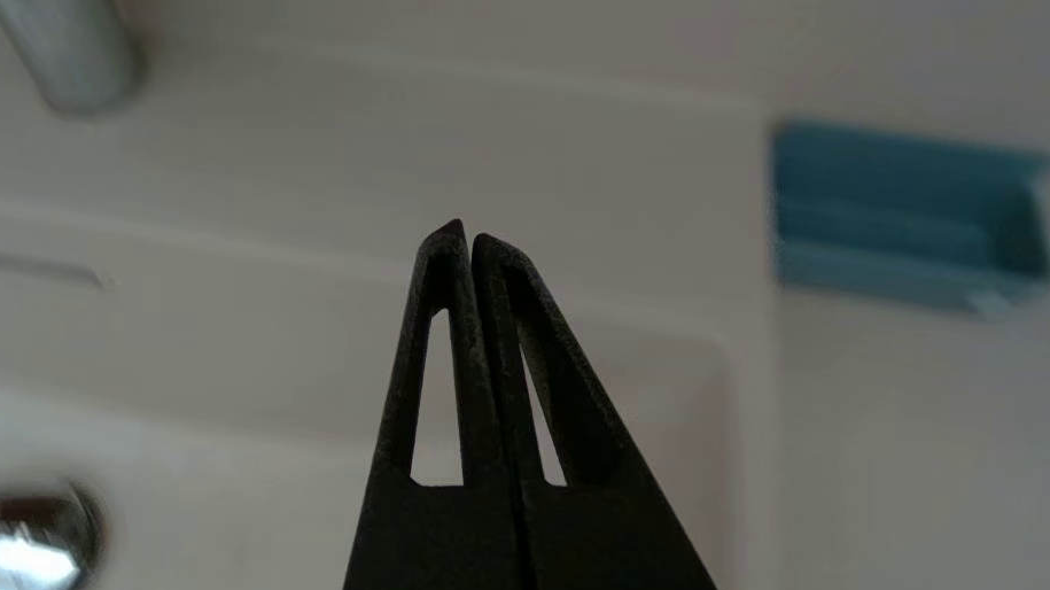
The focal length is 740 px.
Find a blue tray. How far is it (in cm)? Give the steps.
Position in the image: (911, 217)
Edges: (898, 300), (921, 136)
Span in the image = √((921 − 898)² + (300 − 136)²) = 166 px
Actual span ≈ 6.8 cm
Distance = focal length × actual span ÷ span in the image = 740 × 6.8 ÷ 166 = 30.3 cm
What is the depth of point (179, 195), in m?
0.311
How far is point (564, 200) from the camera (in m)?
0.297
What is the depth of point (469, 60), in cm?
32.4
